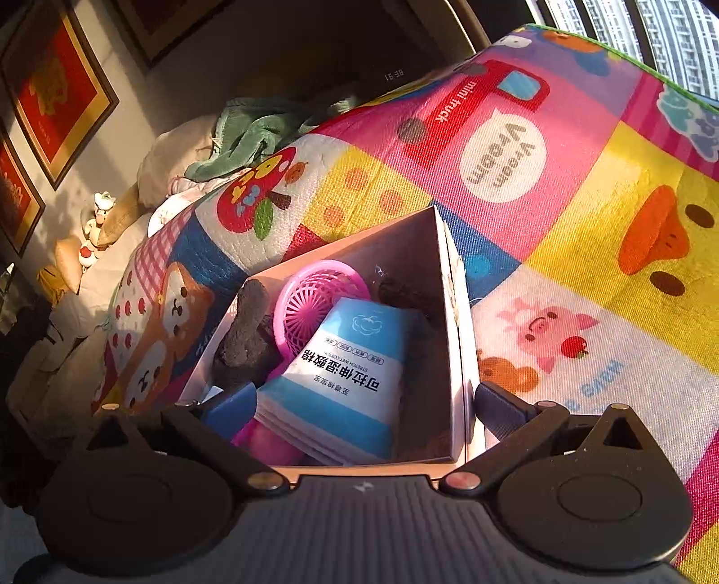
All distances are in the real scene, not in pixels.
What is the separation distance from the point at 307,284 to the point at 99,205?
1.412 meters

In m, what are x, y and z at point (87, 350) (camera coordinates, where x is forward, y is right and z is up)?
(1.150, -1.269, -0.220)

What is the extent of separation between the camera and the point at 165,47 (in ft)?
2.659

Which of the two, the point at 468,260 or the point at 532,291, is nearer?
the point at 532,291

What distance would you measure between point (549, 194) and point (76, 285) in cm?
188.5

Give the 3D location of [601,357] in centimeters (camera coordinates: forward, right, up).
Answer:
(16.6, 14.6, -3.3)

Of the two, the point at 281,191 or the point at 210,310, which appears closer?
the point at 281,191

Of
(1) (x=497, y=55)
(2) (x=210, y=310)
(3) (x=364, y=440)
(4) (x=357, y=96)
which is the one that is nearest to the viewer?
(3) (x=364, y=440)

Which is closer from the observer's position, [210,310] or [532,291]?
[532,291]

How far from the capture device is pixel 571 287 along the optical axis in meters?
0.218

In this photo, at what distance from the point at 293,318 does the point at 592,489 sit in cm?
19.7

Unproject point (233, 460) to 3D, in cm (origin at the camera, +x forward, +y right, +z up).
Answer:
(6.3, -2.8, -3.4)

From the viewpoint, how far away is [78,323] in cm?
138.2

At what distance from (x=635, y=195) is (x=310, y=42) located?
0.882 metres

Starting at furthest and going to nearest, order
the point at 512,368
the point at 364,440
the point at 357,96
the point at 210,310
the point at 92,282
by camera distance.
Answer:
the point at 92,282 → the point at 357,96 → the point at 210,310 → the point at 512,368 → the point at 364,440

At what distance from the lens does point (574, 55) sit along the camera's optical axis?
0.773 feet

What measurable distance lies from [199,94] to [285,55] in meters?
0.407

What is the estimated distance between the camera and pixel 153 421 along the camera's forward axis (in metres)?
0.077

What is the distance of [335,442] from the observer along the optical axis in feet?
0.536

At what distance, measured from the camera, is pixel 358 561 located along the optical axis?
1.51 inches

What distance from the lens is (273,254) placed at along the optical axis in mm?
368

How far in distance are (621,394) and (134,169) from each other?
5.386 feet

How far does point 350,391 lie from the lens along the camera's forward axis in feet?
0.571
